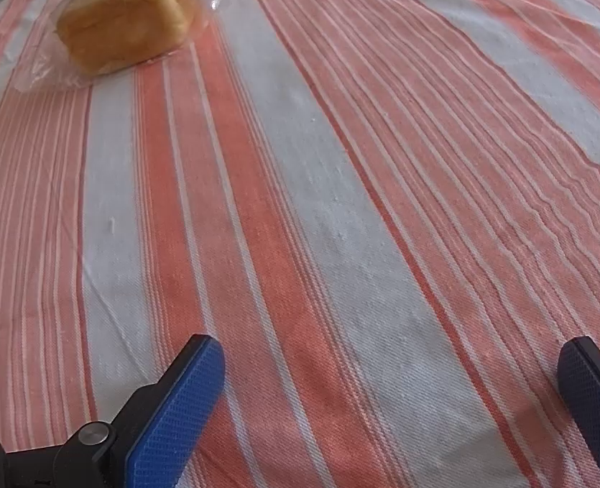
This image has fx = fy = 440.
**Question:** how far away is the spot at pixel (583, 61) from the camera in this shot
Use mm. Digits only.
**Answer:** 171

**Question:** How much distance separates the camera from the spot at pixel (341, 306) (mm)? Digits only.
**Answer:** 127

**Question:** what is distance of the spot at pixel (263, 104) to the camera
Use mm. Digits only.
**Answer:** 184

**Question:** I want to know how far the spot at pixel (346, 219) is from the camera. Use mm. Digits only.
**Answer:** 144

